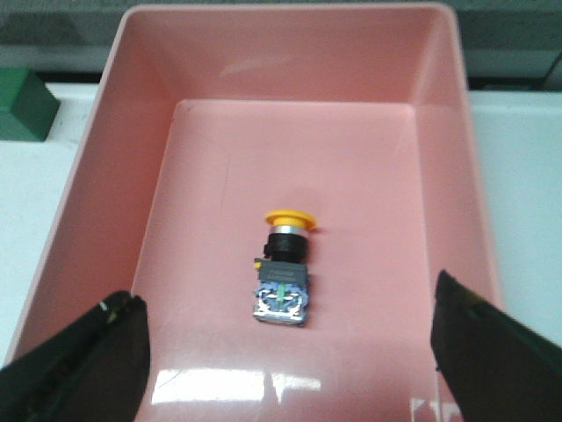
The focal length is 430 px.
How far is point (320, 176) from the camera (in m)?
0.358
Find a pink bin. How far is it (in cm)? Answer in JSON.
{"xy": [234, 113], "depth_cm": 39.4}
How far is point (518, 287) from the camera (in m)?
0.309
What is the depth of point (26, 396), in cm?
6.9
